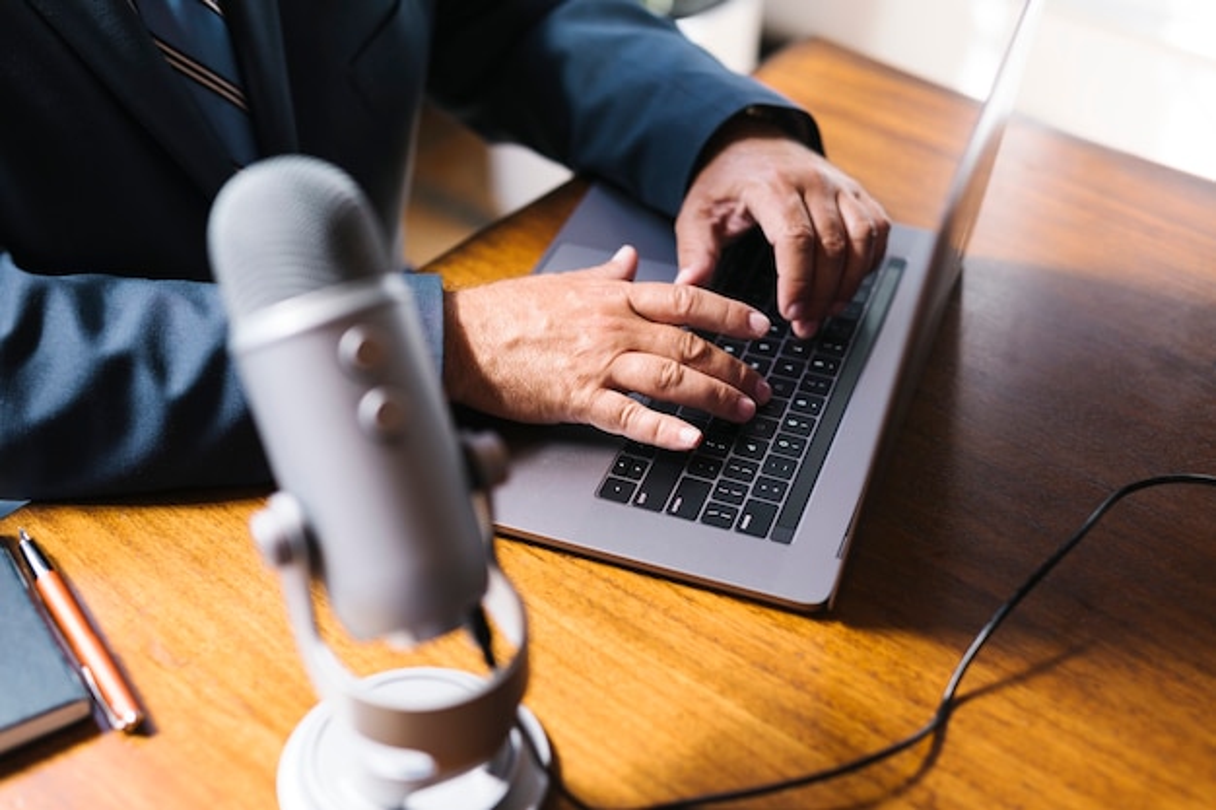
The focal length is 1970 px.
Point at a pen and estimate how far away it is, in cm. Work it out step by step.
Position in the image: (82, 641)
Edges: (20, 531), (135, 729)
Size in pixels = √((135 − 20)² + (729 − 531)²) = 229 px
Actual size ≈ 11.8 cm
Depth = focal length × actual size / size in pixels = 1970 × 11.8 / 229 = 101.5 cm
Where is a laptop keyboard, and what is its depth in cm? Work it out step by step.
Position in the image: (777, 432)
Edges: (684, 517), (886, 261)
Size in pixels = √((886 − 684)² + (517 − 261)²) = 326 px
Actual size ≈ 19.1 cm
Depth = focal length × actual size / size in pixels = 1970 × 19.1 / 326 = 115.4 cm
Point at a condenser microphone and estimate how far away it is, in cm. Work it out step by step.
Position in the image: (348, 401)
Edges: (263, 164), (430, 638)
Size in pixels = √((430 − 263)² + (638 − 164)²) = 503 px
Actual size ≈ 20.8 cm
Depth = focal length × actual size / size in pixels = 1970 × 20.8 / 503 = 81.5 cm
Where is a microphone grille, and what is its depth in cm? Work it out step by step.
Position in the image: (290, 234)
Edges: (210, 253), (371, 212)
Size in pixels = √((371 − 210)² + (253 − 212)²) = 166 px
Actual size ≈ 6.8 cm
Depth = focal length × actual size / size in pixels = 1970 × 6.8 / 166 = 80.7 cm
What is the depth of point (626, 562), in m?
1.081
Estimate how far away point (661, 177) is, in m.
1.398
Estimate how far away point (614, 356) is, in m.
1.171
